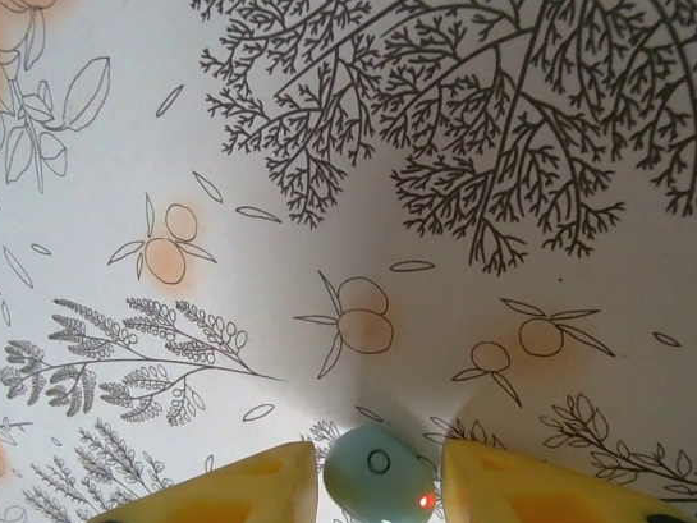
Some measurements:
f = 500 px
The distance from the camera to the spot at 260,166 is 9.0 centimeters.
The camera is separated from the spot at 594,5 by 5.9 centimeters.
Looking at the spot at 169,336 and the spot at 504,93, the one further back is the spot at 169,336.
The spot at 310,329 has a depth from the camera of 9.6 centimeters.
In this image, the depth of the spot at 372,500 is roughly 8.8 centimeters.
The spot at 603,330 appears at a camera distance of 7.1 centimeters.
